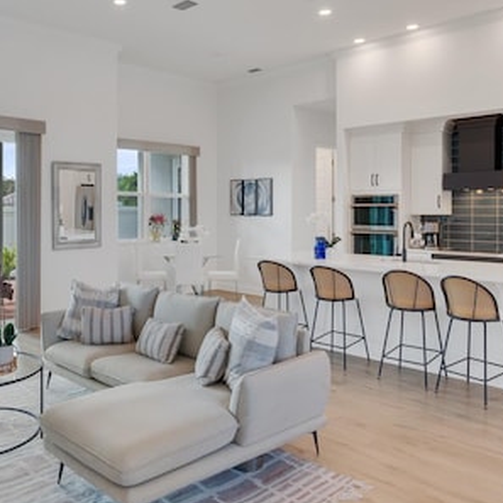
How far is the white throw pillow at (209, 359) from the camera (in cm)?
326.2
